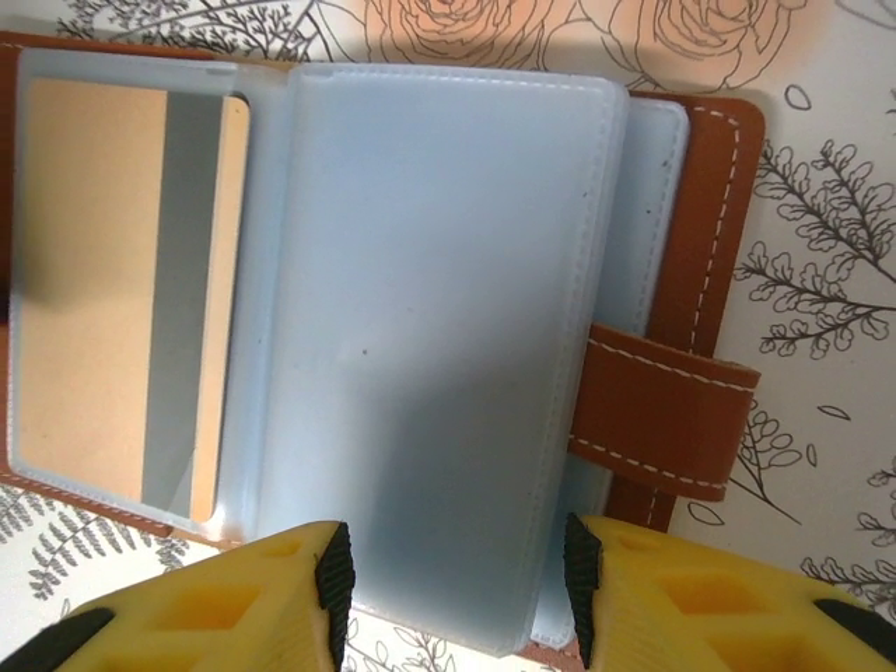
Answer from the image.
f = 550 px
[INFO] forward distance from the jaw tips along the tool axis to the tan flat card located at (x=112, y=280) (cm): 3.7
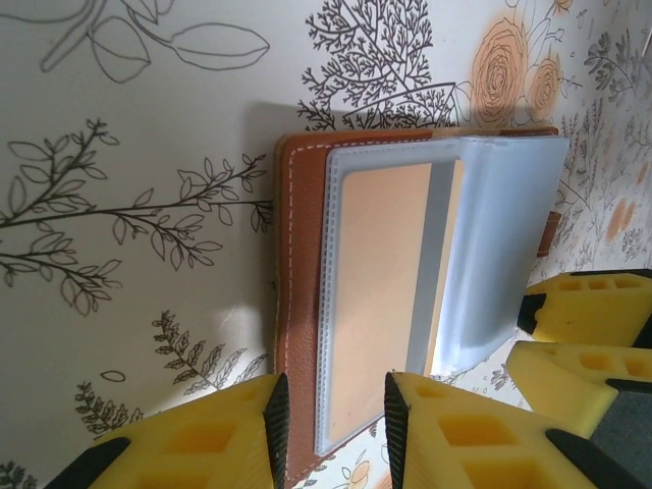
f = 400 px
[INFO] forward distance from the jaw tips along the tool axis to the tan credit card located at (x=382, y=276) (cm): 3.1
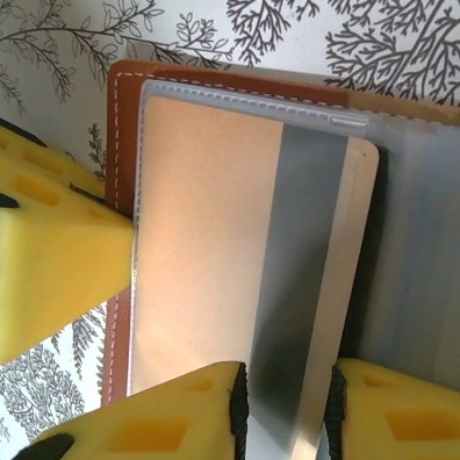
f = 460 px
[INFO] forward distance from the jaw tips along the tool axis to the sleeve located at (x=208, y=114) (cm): 2.2
